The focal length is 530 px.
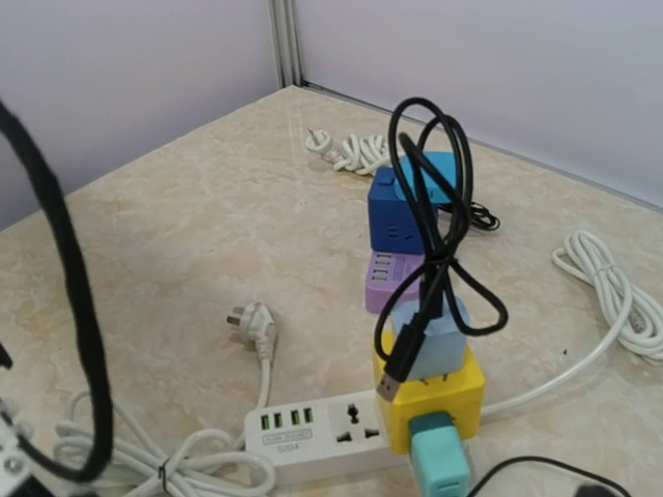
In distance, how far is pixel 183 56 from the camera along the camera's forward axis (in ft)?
2.58

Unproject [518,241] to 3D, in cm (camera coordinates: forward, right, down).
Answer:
(54.0, 20.3, -0.8)

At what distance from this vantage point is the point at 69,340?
48.0 cm

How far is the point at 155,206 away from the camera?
2.123ft

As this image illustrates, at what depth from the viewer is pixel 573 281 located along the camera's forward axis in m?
0.49

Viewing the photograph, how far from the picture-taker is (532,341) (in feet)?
1.43

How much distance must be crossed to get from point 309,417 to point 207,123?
2.092ft

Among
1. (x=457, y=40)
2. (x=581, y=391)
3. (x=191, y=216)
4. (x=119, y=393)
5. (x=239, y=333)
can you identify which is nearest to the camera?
(x=581, y=391)

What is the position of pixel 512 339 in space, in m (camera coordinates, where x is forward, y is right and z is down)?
(0.441, 0.161, 0.078)

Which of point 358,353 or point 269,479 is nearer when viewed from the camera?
point 269,479

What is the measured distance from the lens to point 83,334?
0.479 ft

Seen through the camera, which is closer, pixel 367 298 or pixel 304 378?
pixel 304 378

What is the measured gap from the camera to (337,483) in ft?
1.17

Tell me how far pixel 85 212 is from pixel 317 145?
0.31 m

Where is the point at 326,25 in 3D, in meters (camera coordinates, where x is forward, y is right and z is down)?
(0.838, 0.001, -0.371)

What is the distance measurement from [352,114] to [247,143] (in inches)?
6.76

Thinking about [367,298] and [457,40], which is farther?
[457,40]

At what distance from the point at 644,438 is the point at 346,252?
32.7 cm

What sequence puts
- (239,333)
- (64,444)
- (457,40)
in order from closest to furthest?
(64,444)
(239,333)
(457,40)

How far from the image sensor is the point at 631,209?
22.32 inches

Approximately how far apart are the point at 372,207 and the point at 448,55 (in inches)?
14.03

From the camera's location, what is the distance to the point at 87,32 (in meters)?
0.66

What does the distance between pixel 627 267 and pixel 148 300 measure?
48.6cm
